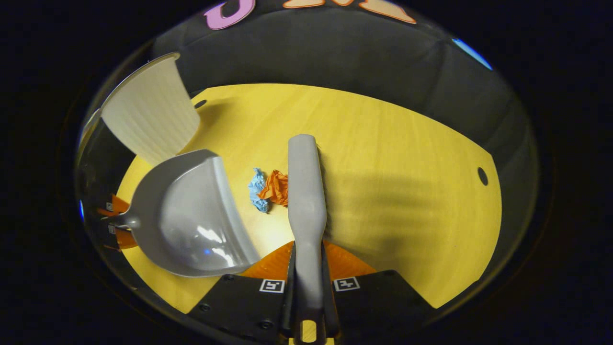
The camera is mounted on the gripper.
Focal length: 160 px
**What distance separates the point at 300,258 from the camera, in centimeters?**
I'd estimate 10.3 centimeters.

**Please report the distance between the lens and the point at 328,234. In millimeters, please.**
159 millimeters.

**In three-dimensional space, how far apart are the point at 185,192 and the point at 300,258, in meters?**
They're about 0.217 meters apart.

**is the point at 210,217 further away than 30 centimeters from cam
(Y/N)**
N

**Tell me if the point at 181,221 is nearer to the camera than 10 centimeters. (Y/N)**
N

